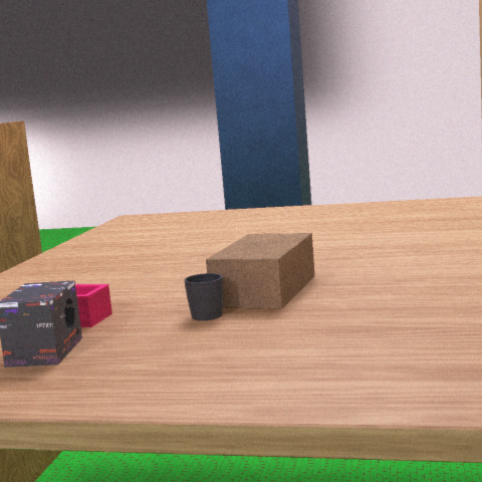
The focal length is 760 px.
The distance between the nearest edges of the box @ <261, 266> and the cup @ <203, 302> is 1.1 cm.
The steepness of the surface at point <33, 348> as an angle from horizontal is 90°.
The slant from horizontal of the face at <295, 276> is 90°.
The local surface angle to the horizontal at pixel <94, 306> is 90°.
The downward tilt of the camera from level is 11°.
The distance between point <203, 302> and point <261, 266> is 8.6 cm.
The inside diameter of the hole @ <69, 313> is 3.5 cm.
